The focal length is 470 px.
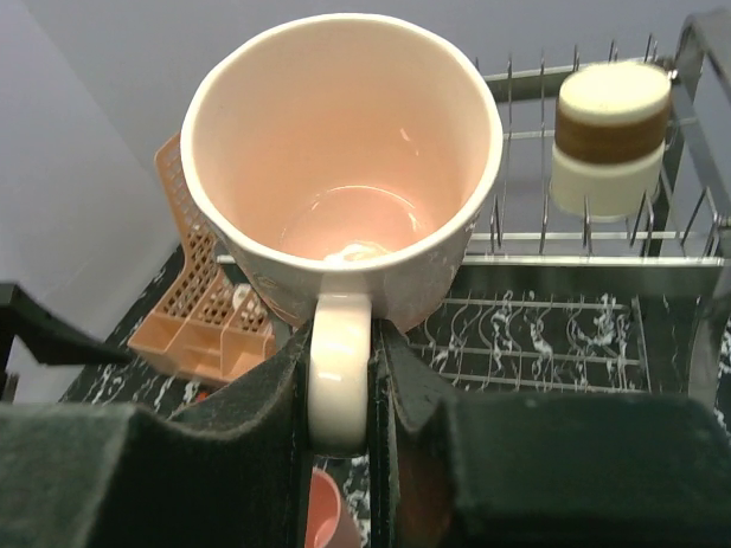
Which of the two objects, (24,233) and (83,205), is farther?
(83,205)

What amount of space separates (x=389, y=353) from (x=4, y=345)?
366 mm

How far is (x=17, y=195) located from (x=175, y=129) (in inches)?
11.11

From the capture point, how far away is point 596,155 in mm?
299

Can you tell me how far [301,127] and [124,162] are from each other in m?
0.928

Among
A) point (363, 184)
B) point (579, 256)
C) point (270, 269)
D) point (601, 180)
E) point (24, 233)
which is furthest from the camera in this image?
point (24, 233)

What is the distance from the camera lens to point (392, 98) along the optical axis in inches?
6.03

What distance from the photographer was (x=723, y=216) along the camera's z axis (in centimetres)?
27.2

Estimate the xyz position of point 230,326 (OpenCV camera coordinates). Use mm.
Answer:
(-207, 80, 718)

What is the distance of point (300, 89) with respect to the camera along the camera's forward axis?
0.150 metres

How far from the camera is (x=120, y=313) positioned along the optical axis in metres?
0.945

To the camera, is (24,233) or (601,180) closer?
(601,180)

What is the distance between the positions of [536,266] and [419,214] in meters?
0.143

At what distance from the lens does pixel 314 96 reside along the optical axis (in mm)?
153

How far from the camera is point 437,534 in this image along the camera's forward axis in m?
0.040

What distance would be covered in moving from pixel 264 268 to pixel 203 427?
78 millimetres

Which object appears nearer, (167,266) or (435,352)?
(435,352)

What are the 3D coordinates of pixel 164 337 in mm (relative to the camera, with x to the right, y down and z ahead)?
(-340, 108, 789)

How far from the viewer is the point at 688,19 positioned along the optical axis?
0.358 m

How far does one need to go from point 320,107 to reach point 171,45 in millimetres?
721

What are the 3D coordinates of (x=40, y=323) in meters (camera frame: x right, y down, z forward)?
(-0.255, 0.039, 0.366)

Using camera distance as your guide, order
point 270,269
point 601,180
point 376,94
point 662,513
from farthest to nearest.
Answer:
point 601,180 > point 376,94 > point 270,269 > point 662,513

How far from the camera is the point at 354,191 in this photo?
184 mm
